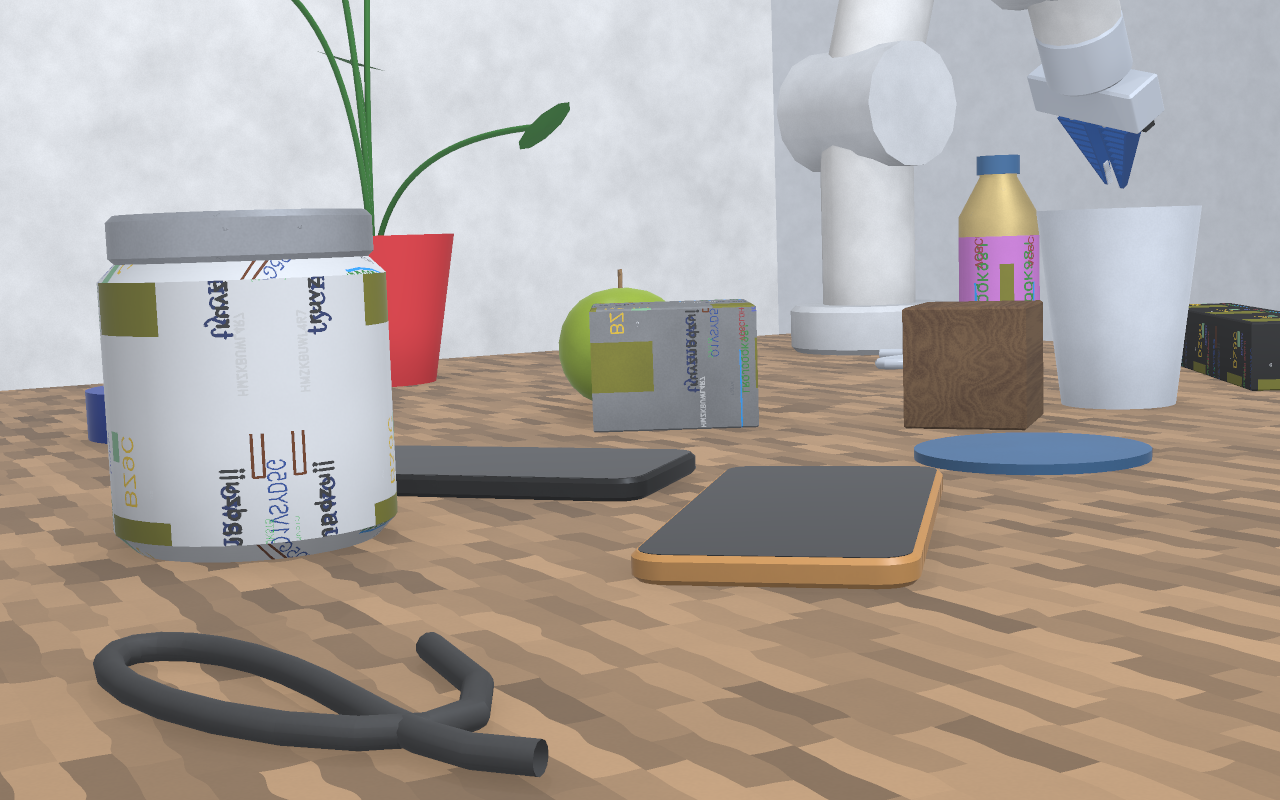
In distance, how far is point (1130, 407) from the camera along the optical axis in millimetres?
767

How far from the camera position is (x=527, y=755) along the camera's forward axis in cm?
27.0

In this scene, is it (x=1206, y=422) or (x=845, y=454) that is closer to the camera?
(x=845, y=454)

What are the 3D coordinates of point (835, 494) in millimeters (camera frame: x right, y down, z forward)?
(62, 30, 501)

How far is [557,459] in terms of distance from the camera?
601mm

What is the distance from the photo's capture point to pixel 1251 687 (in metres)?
0.310

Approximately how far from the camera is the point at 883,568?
402 mm

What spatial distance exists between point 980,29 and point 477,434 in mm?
3878

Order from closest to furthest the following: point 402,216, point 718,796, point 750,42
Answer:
1. point 718,796
2. point 402,216
3. point 750,42

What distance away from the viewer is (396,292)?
1000 millimetres

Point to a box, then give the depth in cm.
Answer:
(1234,344), 85.6 cm

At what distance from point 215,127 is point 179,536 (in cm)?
87.4

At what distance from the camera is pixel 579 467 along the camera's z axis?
578 mm

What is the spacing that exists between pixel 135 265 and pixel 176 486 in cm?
6.7

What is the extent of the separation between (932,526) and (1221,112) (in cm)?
448.8

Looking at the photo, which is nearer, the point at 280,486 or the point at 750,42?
the point at 280,486

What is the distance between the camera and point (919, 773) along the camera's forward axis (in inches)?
10.54

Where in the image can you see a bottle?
(998, 236)

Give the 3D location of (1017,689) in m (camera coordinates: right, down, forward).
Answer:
(0.075, 0.058, 0.314)
